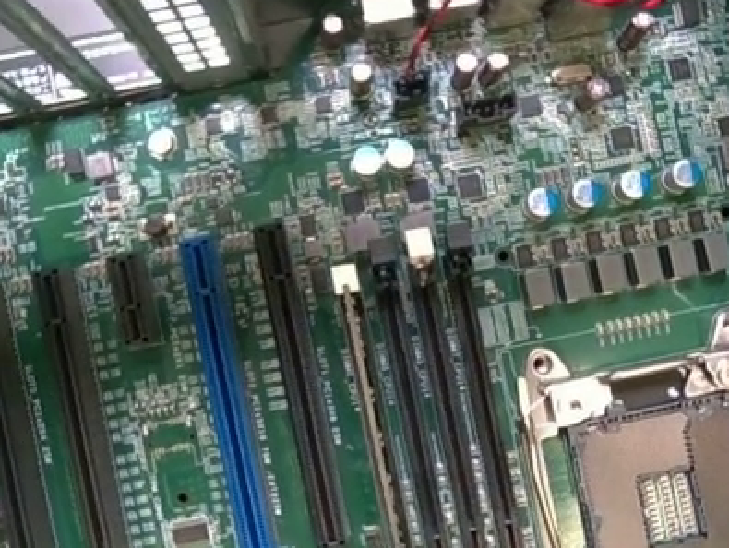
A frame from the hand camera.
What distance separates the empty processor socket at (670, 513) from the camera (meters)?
Depth: 0.204 meters.

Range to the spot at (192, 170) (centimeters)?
I'd estimate 21.0 centimeters.

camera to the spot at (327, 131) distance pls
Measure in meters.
0.211 meters from the camera.

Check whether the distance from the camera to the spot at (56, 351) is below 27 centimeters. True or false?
true

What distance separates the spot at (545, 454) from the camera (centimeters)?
20.4 centimeters, roughly.

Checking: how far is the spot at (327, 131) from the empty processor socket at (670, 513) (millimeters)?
Around 148 millimeters, point to point.

